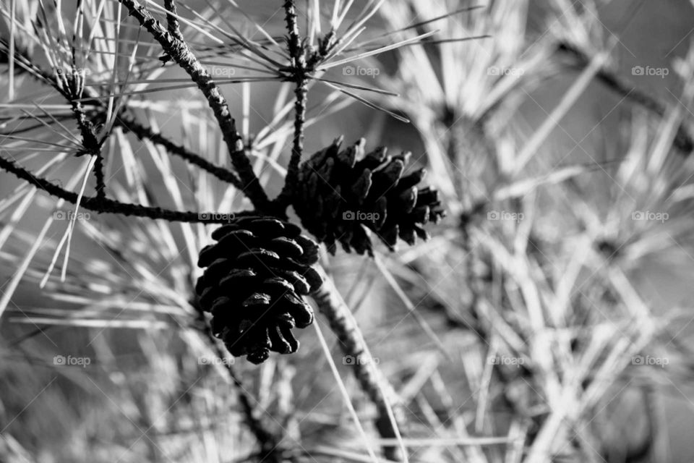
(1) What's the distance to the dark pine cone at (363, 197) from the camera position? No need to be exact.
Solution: 33 cm.
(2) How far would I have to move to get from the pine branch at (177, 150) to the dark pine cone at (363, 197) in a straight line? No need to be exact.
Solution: 7 cm.
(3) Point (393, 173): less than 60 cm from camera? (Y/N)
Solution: Y.
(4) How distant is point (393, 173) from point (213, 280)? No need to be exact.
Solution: 7 cm.
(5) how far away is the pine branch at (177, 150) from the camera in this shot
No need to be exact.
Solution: 34 cm.
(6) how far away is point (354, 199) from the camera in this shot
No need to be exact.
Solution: 33 cm.
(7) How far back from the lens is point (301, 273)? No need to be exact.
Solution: 32 cm.
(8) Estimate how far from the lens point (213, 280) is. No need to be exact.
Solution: 32 cm.
